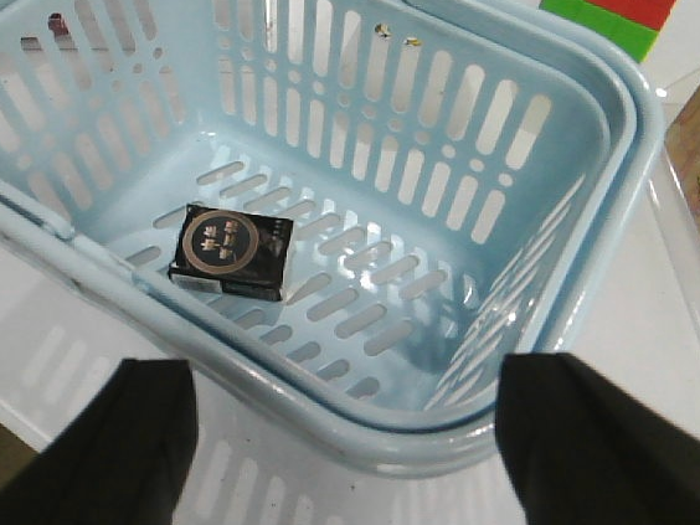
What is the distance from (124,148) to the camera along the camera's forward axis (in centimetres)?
41.5

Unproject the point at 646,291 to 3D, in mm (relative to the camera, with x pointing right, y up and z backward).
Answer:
(208, -20, -440)

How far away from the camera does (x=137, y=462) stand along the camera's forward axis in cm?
8.3

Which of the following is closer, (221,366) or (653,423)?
(653,423)

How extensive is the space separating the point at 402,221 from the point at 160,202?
0.176m

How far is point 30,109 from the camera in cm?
33.6

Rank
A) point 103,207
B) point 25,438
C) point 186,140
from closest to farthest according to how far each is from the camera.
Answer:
1. point 25,438
2. point 103,207
3. point 186,140

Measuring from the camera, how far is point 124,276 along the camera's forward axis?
217 millimetres

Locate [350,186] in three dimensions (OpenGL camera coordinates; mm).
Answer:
(0, 56, -446)

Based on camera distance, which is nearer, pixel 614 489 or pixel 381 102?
pixel 614 489

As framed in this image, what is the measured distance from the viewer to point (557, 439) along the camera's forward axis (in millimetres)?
90

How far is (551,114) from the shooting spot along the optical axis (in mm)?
313

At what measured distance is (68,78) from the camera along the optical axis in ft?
1.133

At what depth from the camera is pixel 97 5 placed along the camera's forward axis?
33.9cm

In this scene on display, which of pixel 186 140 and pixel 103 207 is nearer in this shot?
pixel 103 207

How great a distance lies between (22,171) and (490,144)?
26.9cm

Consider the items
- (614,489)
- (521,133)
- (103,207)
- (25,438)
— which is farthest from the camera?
(103,207)

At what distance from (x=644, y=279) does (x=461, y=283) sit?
0.134 meters

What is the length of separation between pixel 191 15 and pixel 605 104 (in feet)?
0.856

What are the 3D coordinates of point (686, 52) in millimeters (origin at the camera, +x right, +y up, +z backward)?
(307, 191, -563)

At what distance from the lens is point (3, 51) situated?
302 millimetres

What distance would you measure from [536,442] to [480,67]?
0.259 metres

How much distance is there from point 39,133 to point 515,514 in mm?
350
